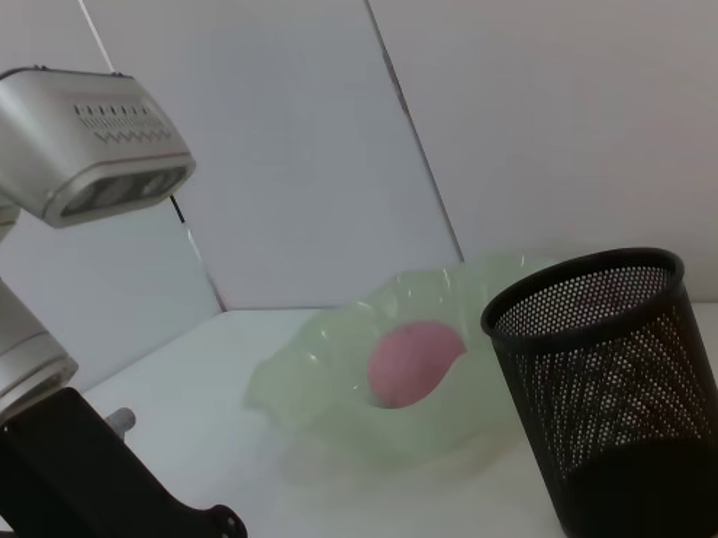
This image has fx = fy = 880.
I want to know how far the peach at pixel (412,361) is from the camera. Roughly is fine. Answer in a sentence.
It's 54 centimeters away.
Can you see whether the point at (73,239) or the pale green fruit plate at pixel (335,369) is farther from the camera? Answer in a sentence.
I think the point at (73,239).
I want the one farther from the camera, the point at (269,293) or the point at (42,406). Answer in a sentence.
The point at (269,293) is more distant.
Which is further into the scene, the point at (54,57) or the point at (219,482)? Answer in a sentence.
My answer is the point at (54,57).
